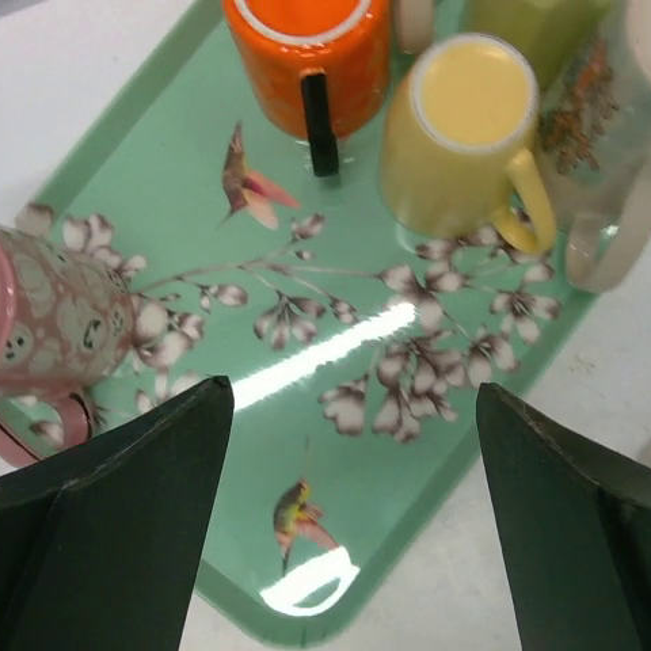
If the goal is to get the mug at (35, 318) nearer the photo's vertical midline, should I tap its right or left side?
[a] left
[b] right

a

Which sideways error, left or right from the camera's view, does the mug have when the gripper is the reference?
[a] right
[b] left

b

